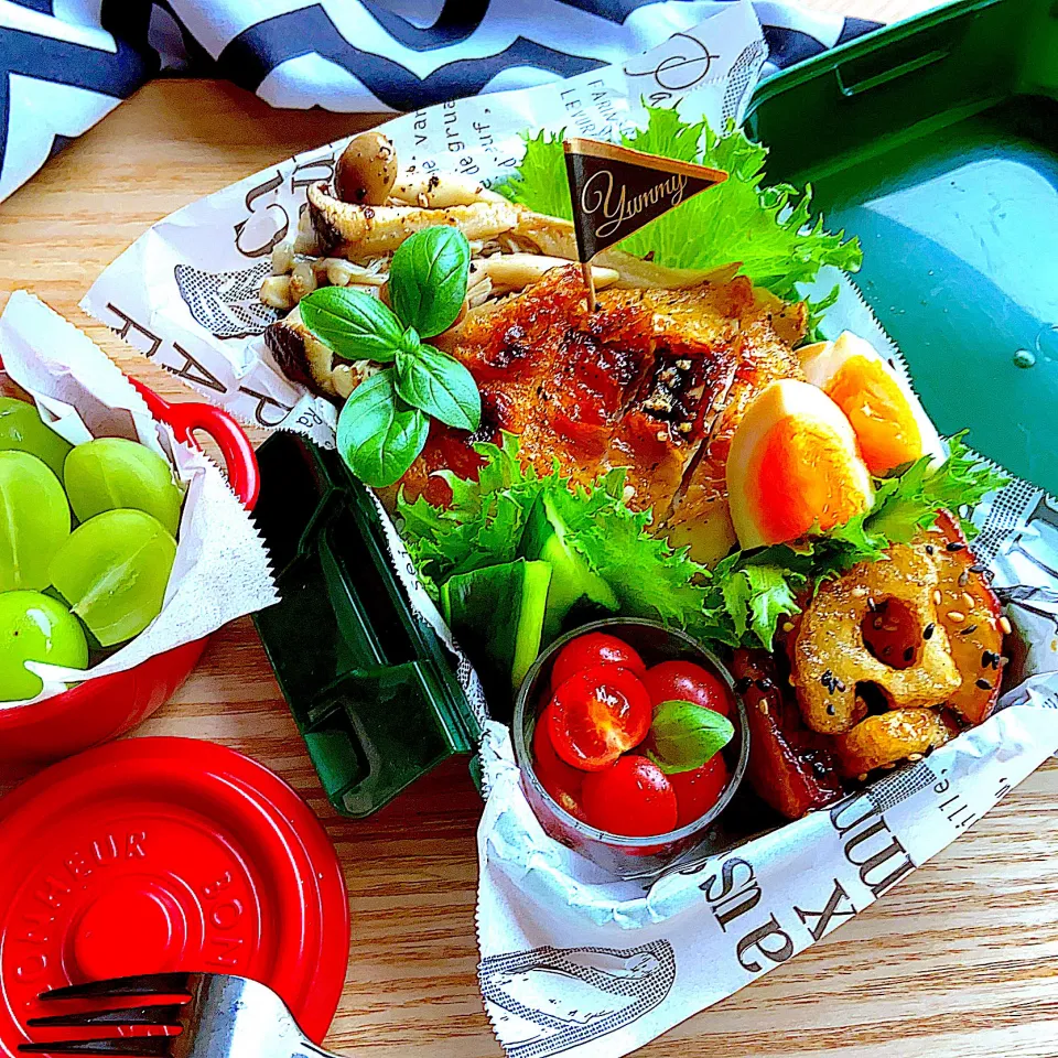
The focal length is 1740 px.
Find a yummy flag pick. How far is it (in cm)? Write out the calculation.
Position in the image: (624, 194)
Edges: (573, 216), (721, 170)
Apparent size = sqrt((721 - 573)**2 + (216 - 170)**2) = 155 px
Real size ~ 4.0 cm
Depth = focal length * real size / apparent size = 1740 * 4.0 / 155 = 44.9 cm
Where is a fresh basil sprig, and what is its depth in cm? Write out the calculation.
Position in the image: (399, 342)
Edges: (379, 487), (419, 231)
Apparent size = sqrt((419 - 379)**2 + (487 - 231)**2) = 259 px
Real size ~ 6.6 cm
Depth = focal length * real size / apparent size = 1740 * 6.6 / 259 = 44.3 cm
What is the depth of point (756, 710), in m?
0.437
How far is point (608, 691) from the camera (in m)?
0.415
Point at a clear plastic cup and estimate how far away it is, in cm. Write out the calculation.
Position in the image: (603, 840)
Edges: (616, 617), (640, 875)
Apparent size = sqrt((640 - 616)**2 + (875 - 617)**2) = 259 px
Real size ~ 6.4 cm
Depth = focal length * real size / apparent size = 1740 * 6.4 / 259 = 43.0 cm
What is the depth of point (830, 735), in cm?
43.6
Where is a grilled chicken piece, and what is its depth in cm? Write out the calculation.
Position in the image: (615, 381)
Edges: (430, 441), (794, 362)
Apparent size = sqrt((794 - 430)**2 + (441 - 362)**2) = 372 px
Real size ~ 10.0 cm
Depth = focal length * real size / apparent size = 1740 * 10.0 / 372 = 46.8 cm
